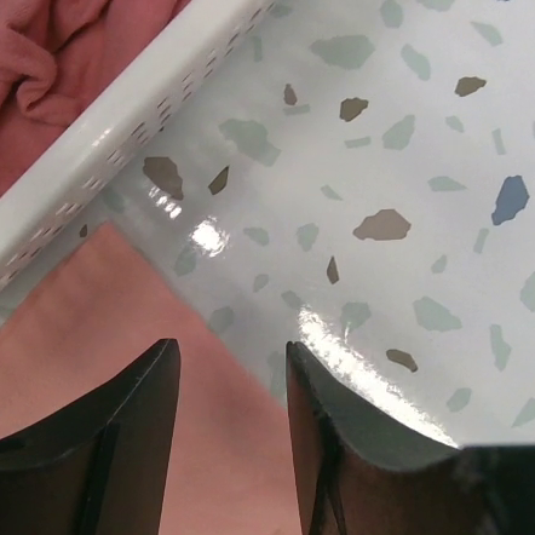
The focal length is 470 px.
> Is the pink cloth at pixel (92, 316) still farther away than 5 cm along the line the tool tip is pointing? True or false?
false
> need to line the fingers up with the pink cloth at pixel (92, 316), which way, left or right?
Left, that's it.
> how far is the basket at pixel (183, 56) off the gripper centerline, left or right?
I'd say 0.8 cm to the left.
